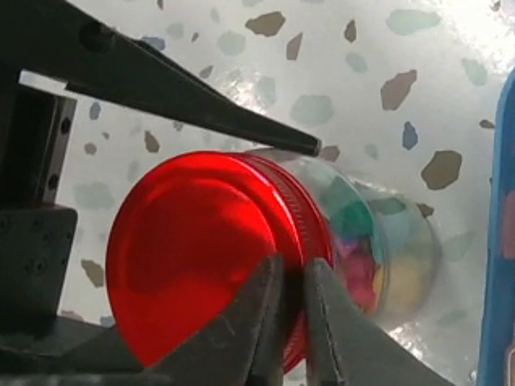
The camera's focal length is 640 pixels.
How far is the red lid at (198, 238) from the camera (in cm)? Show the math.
Real size ≈ 6.0 cm
Edges: (109, 292), (296, 181)
Size in the image = √((296 - 109)² + (292 - 181)²) = 217 px
Depth = focal length × real size / size in the image = 640 × 6.0 / 217 = 17.7 cm
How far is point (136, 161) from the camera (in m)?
0.333
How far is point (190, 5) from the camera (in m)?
0.326
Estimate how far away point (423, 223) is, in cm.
27.0
